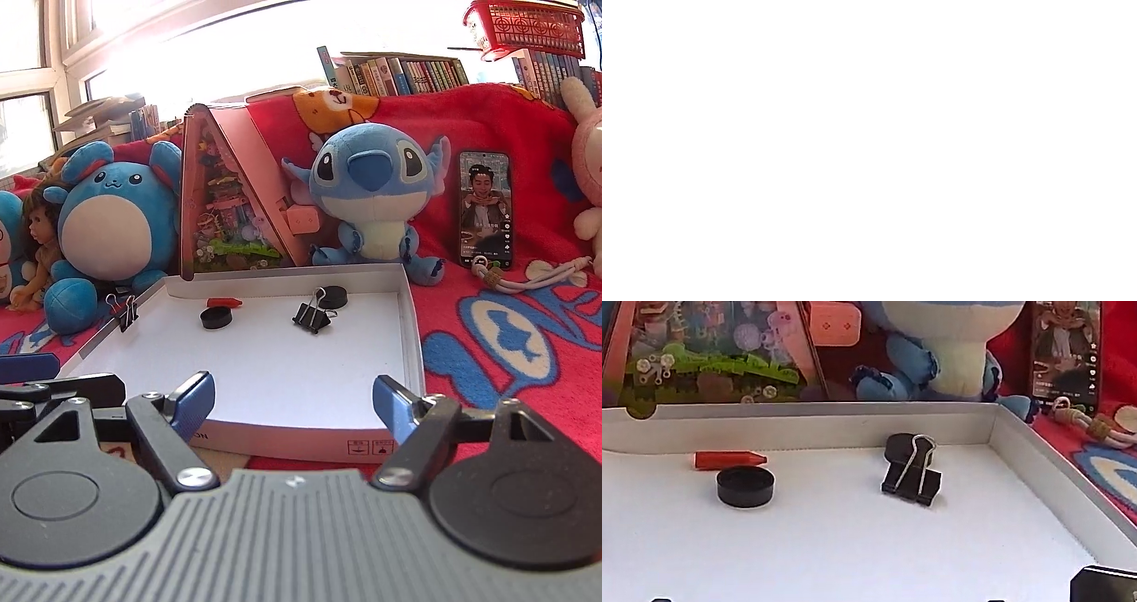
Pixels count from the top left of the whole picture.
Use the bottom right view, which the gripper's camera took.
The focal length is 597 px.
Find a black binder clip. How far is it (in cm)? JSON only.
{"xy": [910, 472], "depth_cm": 37.2}
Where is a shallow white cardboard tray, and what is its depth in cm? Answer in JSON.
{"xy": [1059, 472], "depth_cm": 36.6}
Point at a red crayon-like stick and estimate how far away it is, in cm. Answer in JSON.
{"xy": [731, 460], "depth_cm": 37.1}
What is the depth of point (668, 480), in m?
0.354
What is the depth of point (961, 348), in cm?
44.6
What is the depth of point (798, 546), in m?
0.312
